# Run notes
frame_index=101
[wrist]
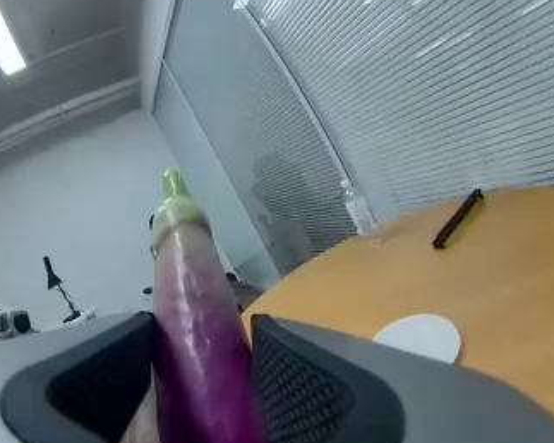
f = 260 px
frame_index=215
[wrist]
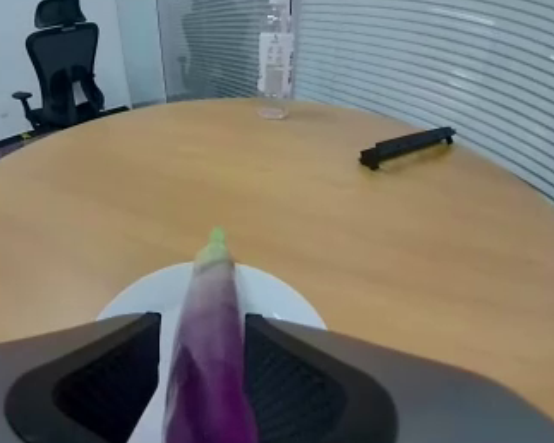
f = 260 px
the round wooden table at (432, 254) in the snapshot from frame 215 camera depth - 253 mm.
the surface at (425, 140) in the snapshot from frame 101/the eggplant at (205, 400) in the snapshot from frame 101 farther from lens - The surface at (425, 140) in the snapshot from frame 101.
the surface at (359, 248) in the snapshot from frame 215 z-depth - 249 mm.
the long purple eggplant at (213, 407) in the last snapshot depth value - 100 mm.
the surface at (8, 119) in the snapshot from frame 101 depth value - 1837 mm.
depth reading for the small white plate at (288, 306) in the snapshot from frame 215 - 184 mm.
